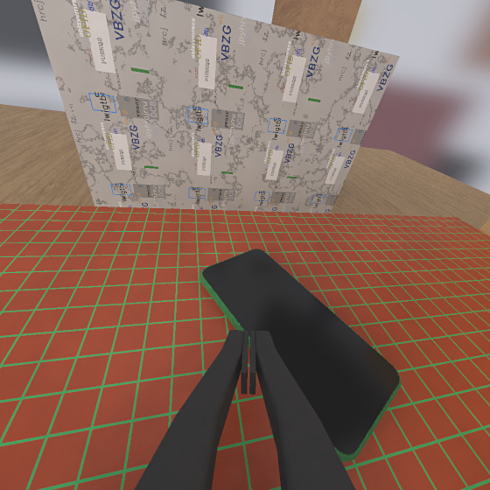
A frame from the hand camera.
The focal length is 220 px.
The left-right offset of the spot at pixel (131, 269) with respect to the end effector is 103 mm to the left.
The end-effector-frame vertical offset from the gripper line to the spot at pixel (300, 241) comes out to 40 mm up.
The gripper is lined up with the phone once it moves 41 mm to the right and 20 mm down.
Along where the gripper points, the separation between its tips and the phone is 28 mm.
